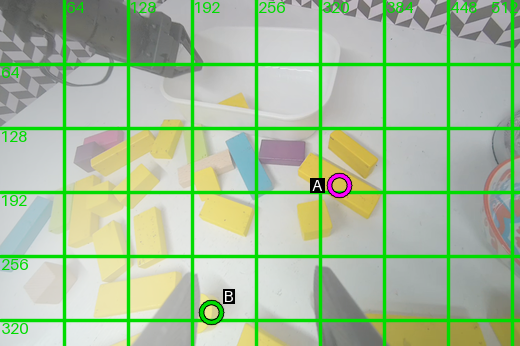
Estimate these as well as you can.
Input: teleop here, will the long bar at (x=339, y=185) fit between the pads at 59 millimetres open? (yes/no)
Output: yes
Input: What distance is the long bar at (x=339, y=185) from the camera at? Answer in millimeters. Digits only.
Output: 269
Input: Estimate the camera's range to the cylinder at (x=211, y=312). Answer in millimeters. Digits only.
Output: 216
